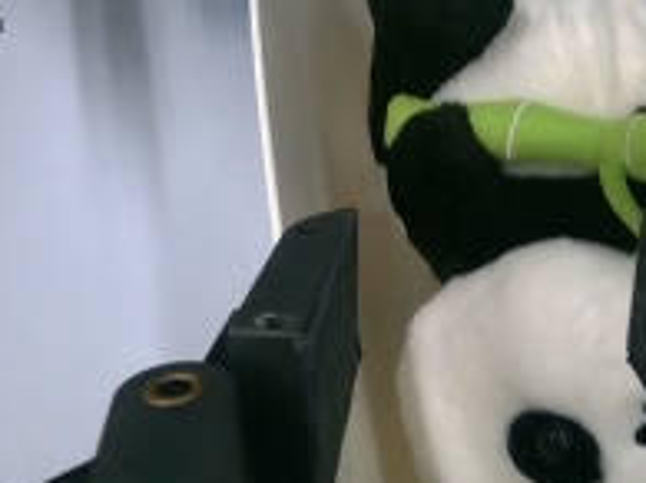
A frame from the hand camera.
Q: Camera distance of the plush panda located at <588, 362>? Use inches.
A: ~7.1 inches
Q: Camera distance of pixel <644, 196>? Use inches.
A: ~7.4 inches
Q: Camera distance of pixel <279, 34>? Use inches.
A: ~8.4 inches
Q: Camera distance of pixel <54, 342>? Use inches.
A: ~13.2 inches
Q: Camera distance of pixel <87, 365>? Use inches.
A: ~13.0 inches
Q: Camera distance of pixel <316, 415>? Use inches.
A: ~3.0 inches
